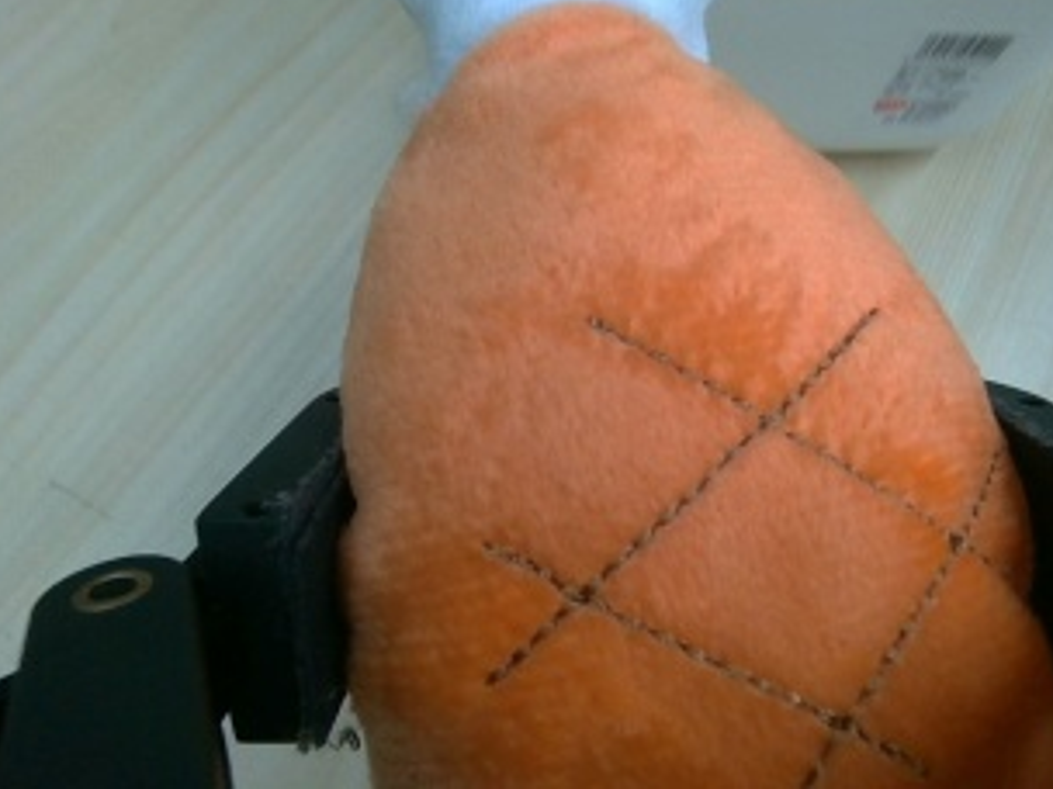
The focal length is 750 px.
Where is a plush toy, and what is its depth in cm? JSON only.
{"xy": [684, 551], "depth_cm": 6.4}
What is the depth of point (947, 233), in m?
0.247
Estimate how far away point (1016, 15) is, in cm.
18.4
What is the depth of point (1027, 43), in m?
0.195
